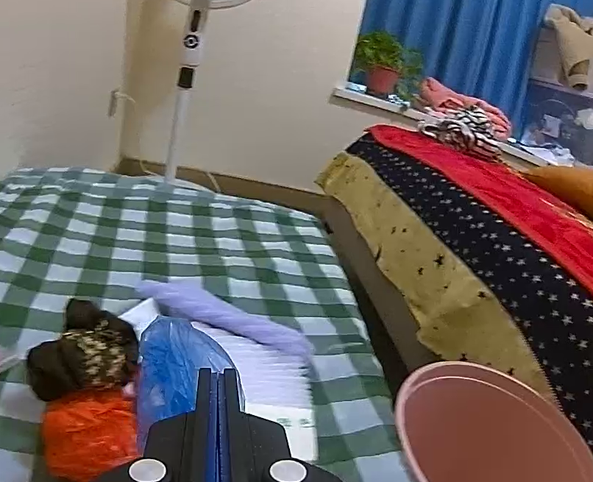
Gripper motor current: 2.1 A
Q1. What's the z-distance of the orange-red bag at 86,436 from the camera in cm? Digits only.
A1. 19.9

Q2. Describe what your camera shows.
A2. A gripper reaches over a green and white checked cloth with colourful plastic bags and a rolled lavender item on it, while a pink bin, a bed with a patterned cover and a potted plant are to the right.

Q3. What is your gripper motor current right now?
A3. 2.1 A

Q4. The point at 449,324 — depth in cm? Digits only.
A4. 65.4

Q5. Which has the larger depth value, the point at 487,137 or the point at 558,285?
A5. point at 487,137

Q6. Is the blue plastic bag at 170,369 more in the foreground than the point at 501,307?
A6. Yes

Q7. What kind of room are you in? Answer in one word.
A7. Bedroom

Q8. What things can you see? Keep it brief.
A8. Plastic bags, rolled lavender item, pink bin, potted plant, fan stand, blue curtain, bedding

